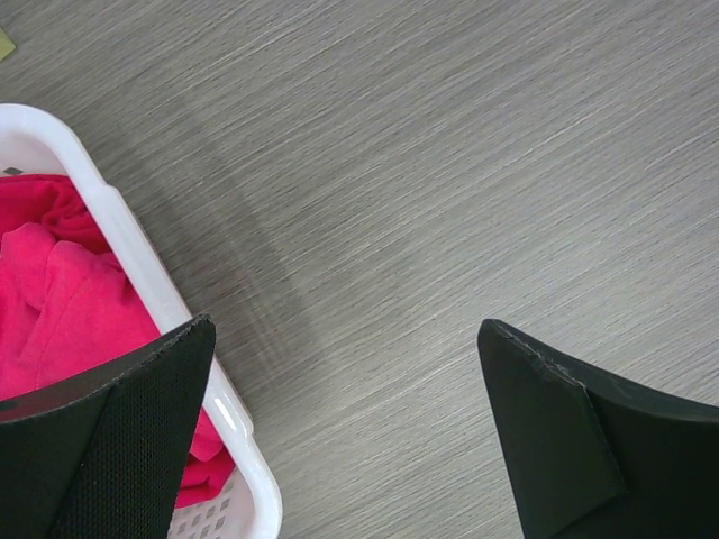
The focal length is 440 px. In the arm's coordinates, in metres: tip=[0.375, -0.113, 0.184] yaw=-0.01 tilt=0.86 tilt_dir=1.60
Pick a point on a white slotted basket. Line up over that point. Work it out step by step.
White slotted basket: pixel (38, 145)
Spot straight below the gripper: (363, 294)
Gap right in the picture ≈ -0.161 m
Gap up in the picture ≈ 0.081 m
Picture right, in the arm's axes = (cos(yaw), sin(yaw)) = (cos(-0.01), sin(-0.01)) = (1.000, -0.010)
Picture up, in the arm's axes = (-sin(yaw), cos(yaw)) = (0.010, 1.000)
Move = gap right · picture right + gap up · picture up = -0.161 · (1.000, -0.010) + 0.081 · (0.010, 1.000) = (-0.160, 0.083) m
Goal = tip + move = (0.375, -0.113) + (-0.160, 0.083) = (0.215, -0.030) m
Length of the move = √((-0.160)² + 0.083²) = 0.180 m
Lined up before moving (within 0.02 m)? 0.180 ≥ 0.02, so no
